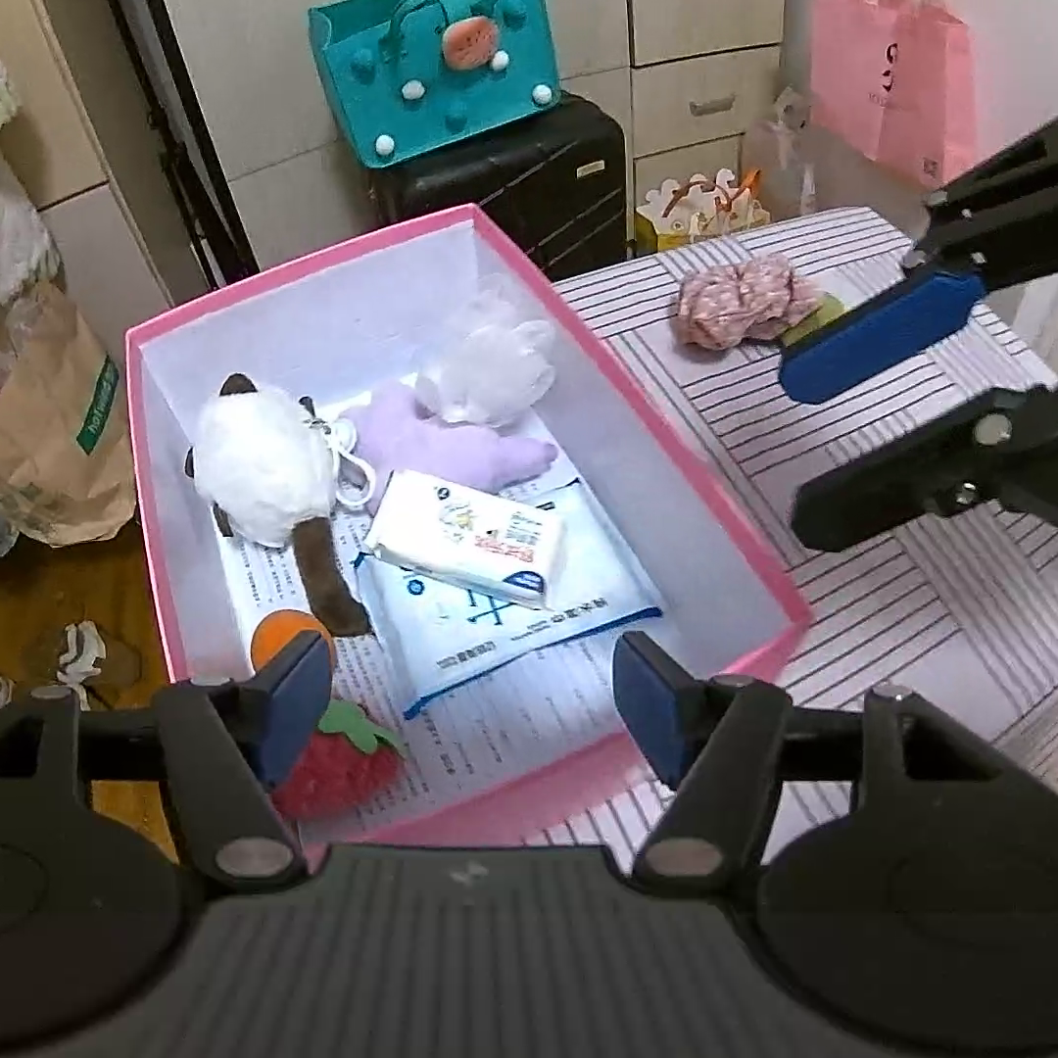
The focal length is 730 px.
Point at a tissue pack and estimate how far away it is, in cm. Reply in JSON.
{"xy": [472, 548], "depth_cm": 32.7}
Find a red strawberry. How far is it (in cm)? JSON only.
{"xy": [335, 758], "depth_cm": 27.9}
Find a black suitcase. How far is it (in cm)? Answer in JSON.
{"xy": [516, 166], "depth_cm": 91.2}
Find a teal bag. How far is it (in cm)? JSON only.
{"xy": [438, 68], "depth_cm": 81.9}
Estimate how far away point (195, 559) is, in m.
0.33
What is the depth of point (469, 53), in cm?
79.1
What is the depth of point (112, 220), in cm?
108.0
